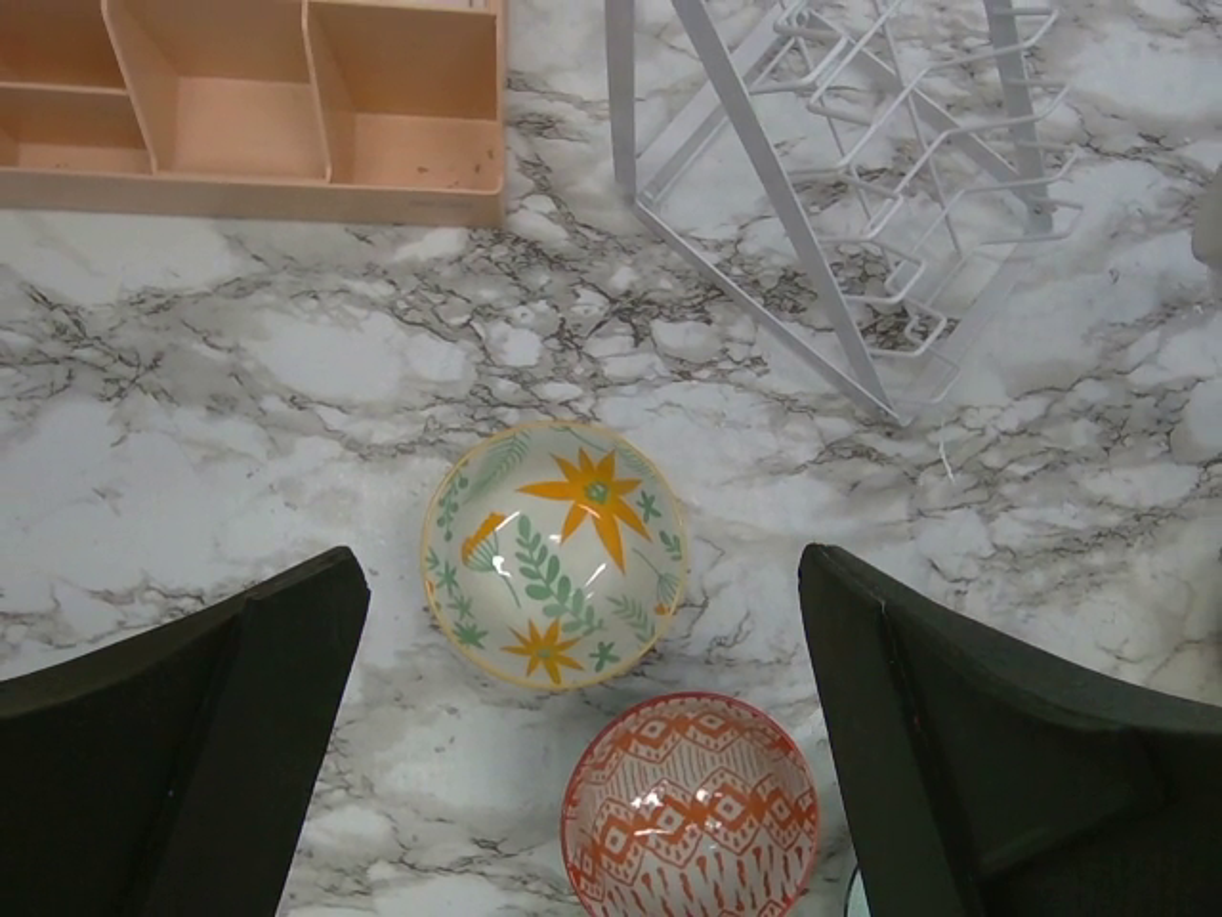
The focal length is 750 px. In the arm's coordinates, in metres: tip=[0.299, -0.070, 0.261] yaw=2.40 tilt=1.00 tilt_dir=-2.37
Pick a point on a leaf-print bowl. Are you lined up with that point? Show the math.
Leaf-print bowl: at (556, 554)
Going straight down, the gripper lands at: (554, 562)
Gap right in the image ≈ 0.001 m
Gap up in the image ≈ 0.004 m
Image right, in the arm's axes = (cos(yaw), sin(yaw)) = (cos(2.40), sin(2.40)) = (-0.737, 0.675)
Image up, in the arm's axes = (-sin(yaw), cos(yaw)) = (-0.675, -0.737)
Move = gap right · image right + gap up · image up = 0.001 · (-0.737, 0.675) + 0.004 · (-0.675, -0.737) = (-0.003, -0.002) m
Target = tip + move = (0.299, -0.070) + (-0.003, -0.002) = (0.296, -0.072) m
Distance to move = √((-0.003)² + (-0.002)²) = 0.004 m
Lined up (within 0.02 m)? 0.004 < 0.02, so yes
